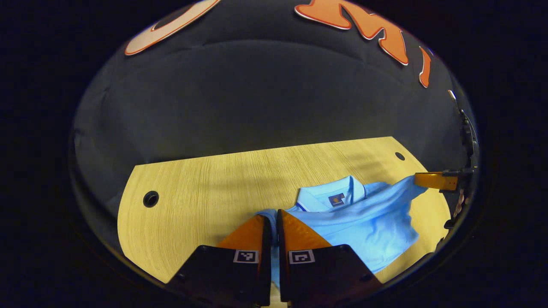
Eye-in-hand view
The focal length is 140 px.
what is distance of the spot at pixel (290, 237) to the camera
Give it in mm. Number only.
88
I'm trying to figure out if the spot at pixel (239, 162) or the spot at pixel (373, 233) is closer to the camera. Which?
spot at pixel (373, 233)
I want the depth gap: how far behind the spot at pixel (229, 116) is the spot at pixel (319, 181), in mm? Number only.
48
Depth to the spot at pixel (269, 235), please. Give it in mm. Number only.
90
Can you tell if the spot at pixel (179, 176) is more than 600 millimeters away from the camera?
nope
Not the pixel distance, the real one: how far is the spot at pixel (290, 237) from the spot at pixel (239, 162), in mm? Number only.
273
